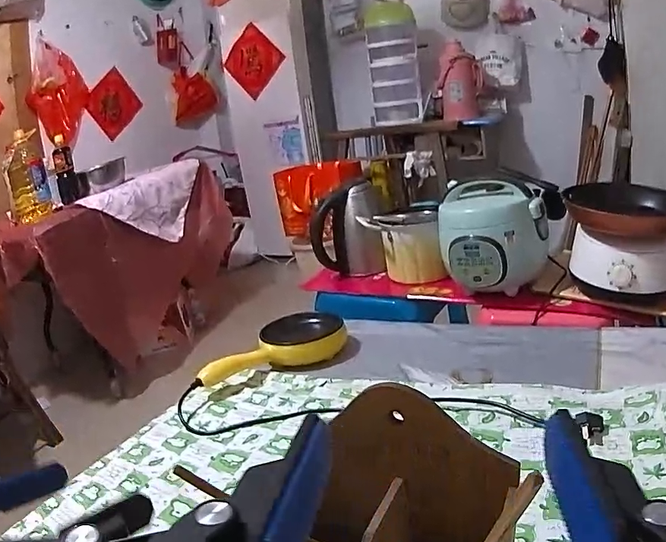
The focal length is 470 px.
Q1. What is the Euclidean distance between the spot at pixel (87,449) and the spot at pixel (344,300)?
Options: 2.13 meters | 0.32 meters | 0.60 meters | 1.13 meters
A1. 1.13 meters

Q2. Find the distance between the spot at pixel (170,247) and the spot at pixel (138,213).
Options: 0.07 meters | 0.22 meters | 0.12 meters
A2. 0.22 meters

Q3. What distance is the spot at pixel (155,230) from the camera at?
Options: 7.55 meters | 1.73 meters | 3.61 meters | 15.78 meters
A3. 1.73 meters

